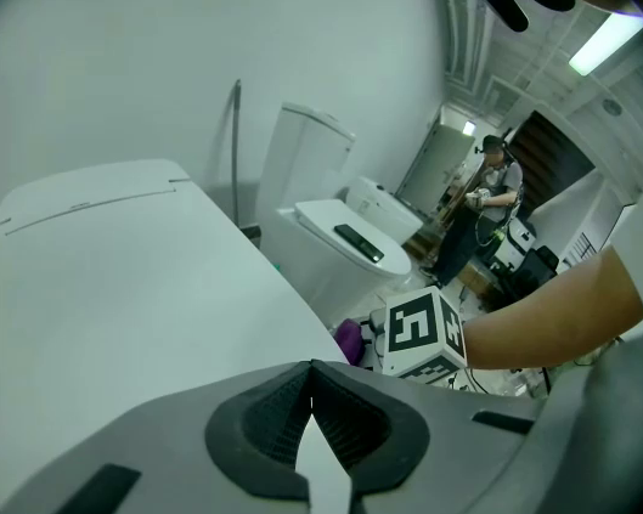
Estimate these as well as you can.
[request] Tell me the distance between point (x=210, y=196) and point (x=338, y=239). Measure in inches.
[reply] 25.0 in
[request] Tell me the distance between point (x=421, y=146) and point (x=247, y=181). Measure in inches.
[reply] 135.8 in
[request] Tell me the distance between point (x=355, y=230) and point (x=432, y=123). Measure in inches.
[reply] 141.1 in
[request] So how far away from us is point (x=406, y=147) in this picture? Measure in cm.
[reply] 238.0 cm
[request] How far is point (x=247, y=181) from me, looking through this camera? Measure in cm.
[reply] 85.3 cm
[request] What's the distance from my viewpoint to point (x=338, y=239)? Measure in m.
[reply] 0.546 m
